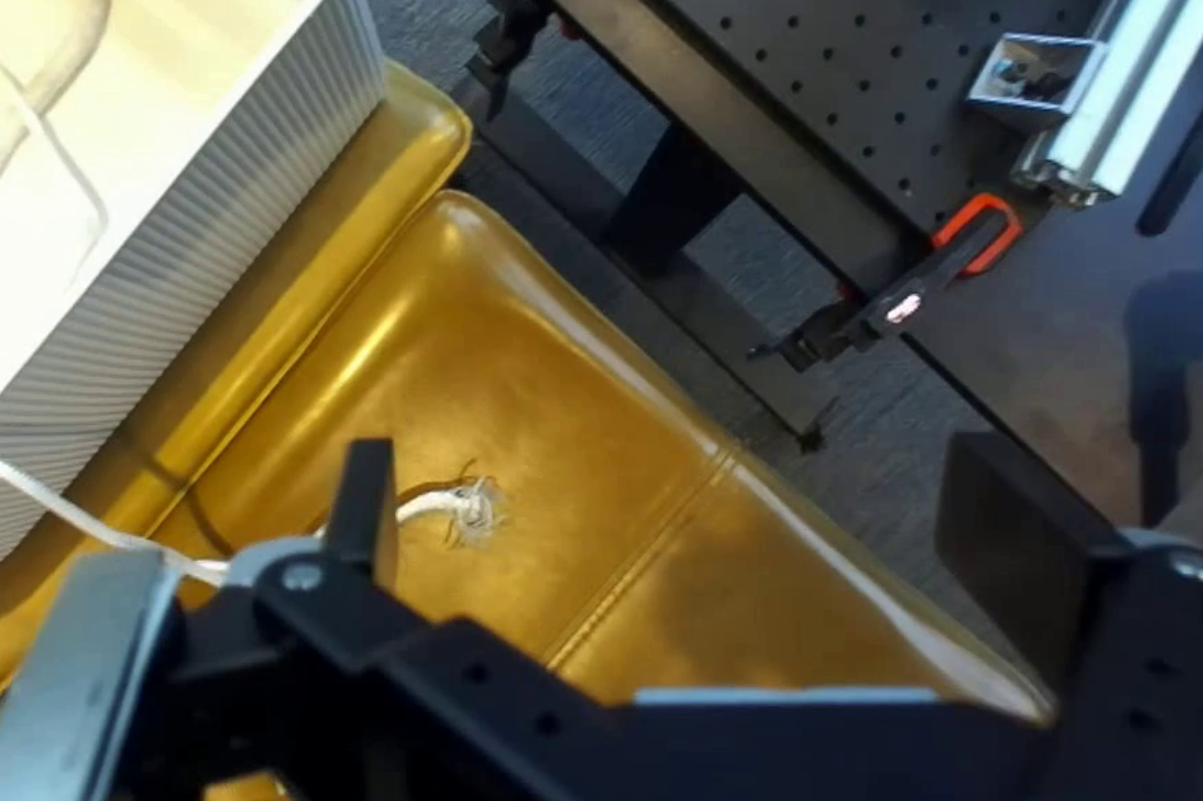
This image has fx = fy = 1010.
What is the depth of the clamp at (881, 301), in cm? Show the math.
Actual size ≈ 14.9 cm
Endpoints: (791, 364), (1013, 211)
Size in the image = √((1013 - 791)² + (364 - 211)²) = 270 px
Depth = focal length · actual size / size in the image = 1010 · 14.9 / 270 = 55.7 cm
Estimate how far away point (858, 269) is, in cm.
55.5
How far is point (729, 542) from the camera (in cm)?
57.6
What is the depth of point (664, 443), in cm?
57.9
